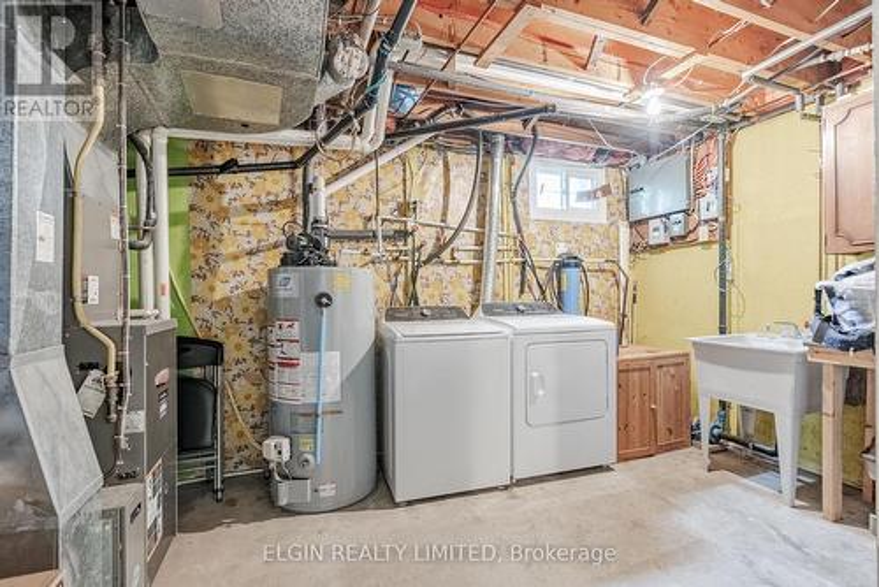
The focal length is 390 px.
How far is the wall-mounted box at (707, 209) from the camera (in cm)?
319.3
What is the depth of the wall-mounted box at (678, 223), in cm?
344.8
